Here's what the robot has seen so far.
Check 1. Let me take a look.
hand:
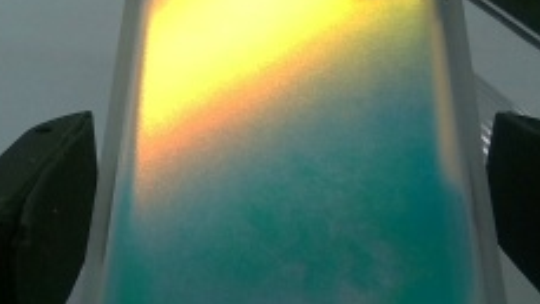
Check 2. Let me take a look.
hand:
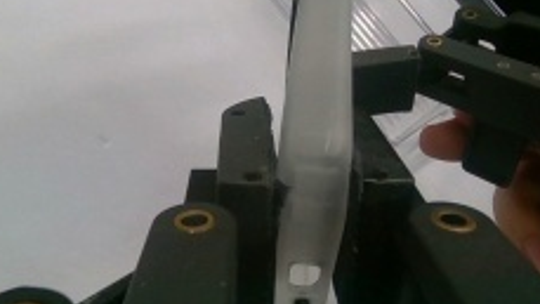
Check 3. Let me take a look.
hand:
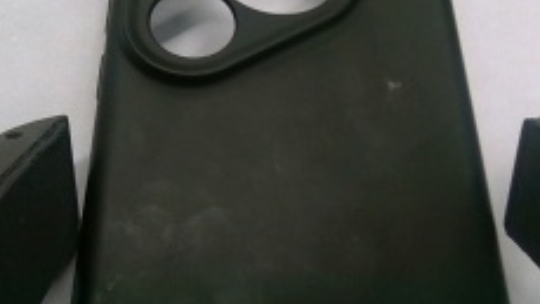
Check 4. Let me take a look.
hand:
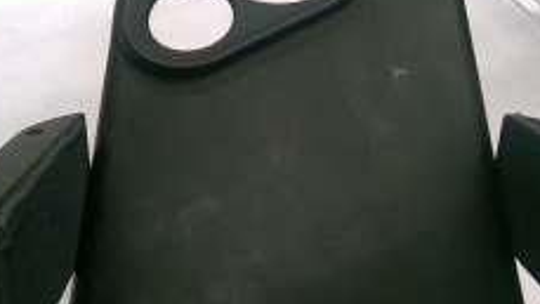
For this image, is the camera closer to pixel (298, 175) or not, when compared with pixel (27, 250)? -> no
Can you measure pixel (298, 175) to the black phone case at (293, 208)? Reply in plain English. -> The vector from pixel (298, 175) to the black phone case at (293, 208) has a length of 6 mm.
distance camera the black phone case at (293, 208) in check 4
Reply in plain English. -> The range from the camera to the black phone case at (293, 208) in check 4 is 93 mm.
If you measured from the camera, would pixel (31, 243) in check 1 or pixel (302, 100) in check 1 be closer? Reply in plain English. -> Comparing how far pixel (31, 243) in check 1 and pixel (302, 100) in check 1 are from the camera, the nearer is pixel (31, 243) in check 1.
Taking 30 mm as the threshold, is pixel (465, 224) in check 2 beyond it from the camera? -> yes
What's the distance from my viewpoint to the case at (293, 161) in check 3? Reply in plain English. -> The case at (293, 161) in check 3 sits 93 mm from the camera.
